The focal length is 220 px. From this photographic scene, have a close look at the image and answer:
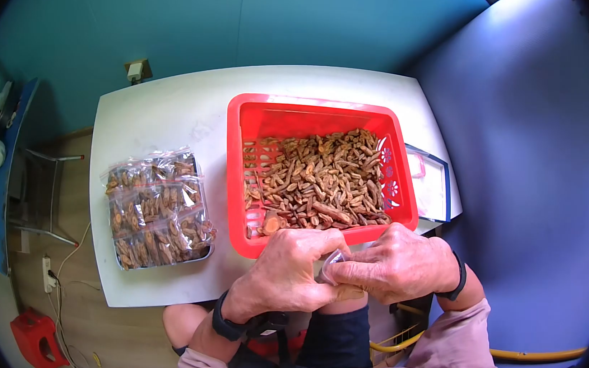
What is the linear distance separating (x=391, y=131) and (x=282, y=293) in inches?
12.73

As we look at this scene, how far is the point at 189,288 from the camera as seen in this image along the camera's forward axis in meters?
0.333

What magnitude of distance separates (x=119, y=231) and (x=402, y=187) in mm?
479

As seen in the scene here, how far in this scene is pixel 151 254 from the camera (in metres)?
0.268

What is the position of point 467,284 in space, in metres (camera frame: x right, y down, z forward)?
(0.232, 0.134, 0.203)

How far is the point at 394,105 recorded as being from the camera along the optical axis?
1.764ft

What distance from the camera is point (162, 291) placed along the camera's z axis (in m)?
0.314

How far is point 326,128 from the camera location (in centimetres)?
39.7

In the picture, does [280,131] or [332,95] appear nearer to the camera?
[280,131]

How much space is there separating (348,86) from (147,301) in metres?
0.674

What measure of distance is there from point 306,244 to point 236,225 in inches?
3.97

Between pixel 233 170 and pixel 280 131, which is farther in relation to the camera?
pixel 280 131

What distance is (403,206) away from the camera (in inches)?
13.49

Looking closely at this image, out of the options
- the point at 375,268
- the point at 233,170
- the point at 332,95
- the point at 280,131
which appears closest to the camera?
the point at 375,268

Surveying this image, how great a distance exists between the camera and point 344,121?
37.3 cm

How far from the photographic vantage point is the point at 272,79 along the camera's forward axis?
463 millimetres

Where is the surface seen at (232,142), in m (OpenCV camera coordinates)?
(-0.081, -0.054, 0.276)

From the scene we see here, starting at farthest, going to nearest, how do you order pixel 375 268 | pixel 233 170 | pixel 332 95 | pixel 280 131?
1. pixel 332 95
2. pixel 280 131
3. pixel 233 170
4. pixel 375 268

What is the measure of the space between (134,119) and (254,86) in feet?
0.921

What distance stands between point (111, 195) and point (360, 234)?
406 millimetres

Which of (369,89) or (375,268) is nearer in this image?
(375,268)

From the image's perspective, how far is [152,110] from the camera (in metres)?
0.386

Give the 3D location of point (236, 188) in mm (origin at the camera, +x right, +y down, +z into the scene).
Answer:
(-71, 5, 266)
